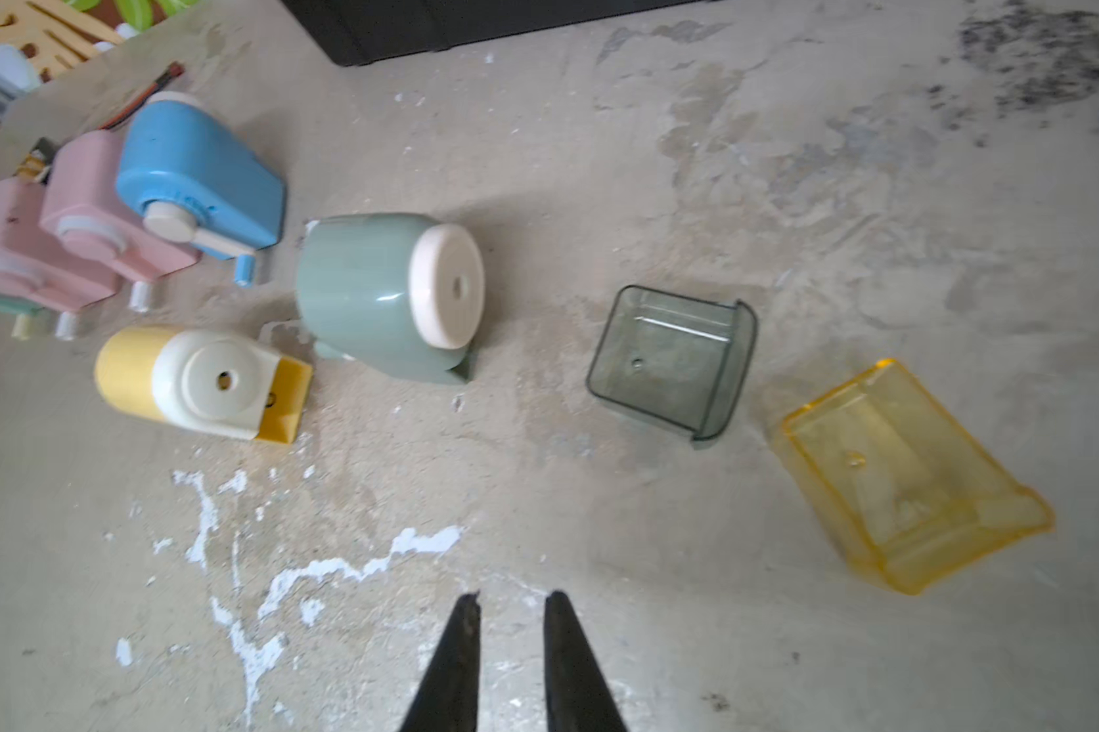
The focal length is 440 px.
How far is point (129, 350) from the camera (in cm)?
20.9
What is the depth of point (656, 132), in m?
0.243
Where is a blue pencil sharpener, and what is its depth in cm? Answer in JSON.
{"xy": [205, 196], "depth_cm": 27.2}
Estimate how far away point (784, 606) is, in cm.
16.9
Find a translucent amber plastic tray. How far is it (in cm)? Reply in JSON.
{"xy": [914, 500], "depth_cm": 16.4}
